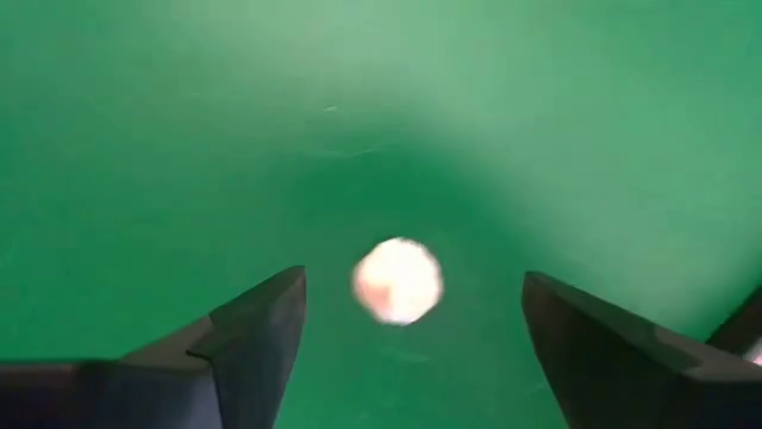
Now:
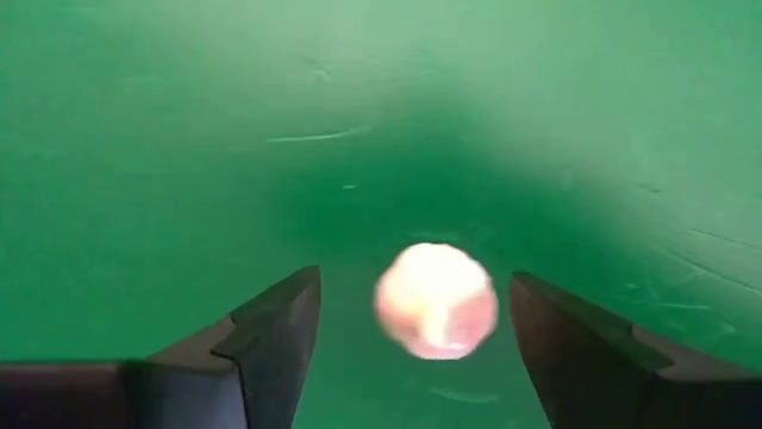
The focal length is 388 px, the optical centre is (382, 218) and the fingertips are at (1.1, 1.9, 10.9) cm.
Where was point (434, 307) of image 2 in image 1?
[396, 287]
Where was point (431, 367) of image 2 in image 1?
[389, 333]
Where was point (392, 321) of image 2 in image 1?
[364, 297]
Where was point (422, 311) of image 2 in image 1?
[387, 290]
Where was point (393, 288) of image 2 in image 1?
[368, 272]
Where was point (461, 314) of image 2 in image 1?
[415, 293]
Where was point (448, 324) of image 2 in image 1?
[405, 301]
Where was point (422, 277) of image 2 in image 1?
[391, 264]
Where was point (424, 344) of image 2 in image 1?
[386, 315]
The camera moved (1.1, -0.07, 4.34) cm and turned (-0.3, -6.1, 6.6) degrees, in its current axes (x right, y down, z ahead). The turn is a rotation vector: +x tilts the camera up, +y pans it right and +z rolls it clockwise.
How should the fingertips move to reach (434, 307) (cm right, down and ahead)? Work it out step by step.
Match in image 1: (396, 287)
Lens distortion: small
With the camera's turn undone = (396, 287) rotated by (0.3, 6.1, -6.6) degrees = (445, 281)
Shift in y = 281 - 307 = -26 px
Pixels from centre = 281 - 218 = 63 px
Depth = (focal length * move down - pixels from centre * move ahead) / shift = (388 * (-0.07) - 63 * 4.34) / (-26) = (-27.16 - 273.42) / (-26) = -300.58 / (-26) = 11.6 cm
Right of the camera = (x - centre x) * depth / focal length = (434 - 382) * 11.6 / 388 = 1.6 cm
Down from the camera = (y - centre y) * depth / focal length = (307 - 218) * 11.6 / 388 = 2.7 cm
Offset = (right, down, depth) - fingertips = (1.6, 2.7, 11.6) - (1.1, 1.9, 10.9) = (0.5, 0.8, 0.7) cm
Between the fingers? yes
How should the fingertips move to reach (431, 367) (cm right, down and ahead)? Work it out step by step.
Match in image 1: (389, 333)
Lens distortion: small
With the camera's turn undone = (389, 333) rotated by (0.3, 6.1, -6.6) degrees = (444, 328)
Shift in y = 328 - 367 = -39 px
Pixels from centre = 328 - 218 = 110 px
Depth = (focal length * move down - pixels from centre * move ahead) / shift = (388 * (-0.07) - 110 * 4.34) / (-39) = (-27.16 - 477.4) / (-39) = -504.56 / (-39) = 12.9 cm
Right of the camera = (x - centre x) * depth / focal length = (431 - 382) * 12.9 / 388 = 1.6 cm
Down from the camera = (y - centre y) * depth / focal length = (367 - 218) * 12.9 / 388 = 5.0 cm
Offset = (right, down, depth) - fingertips = (1.6, 5.0, 12.9) - (1.1, 1.9, 10.9) = (0.5, 3.1, 2.0) cm
Between the fingers? no
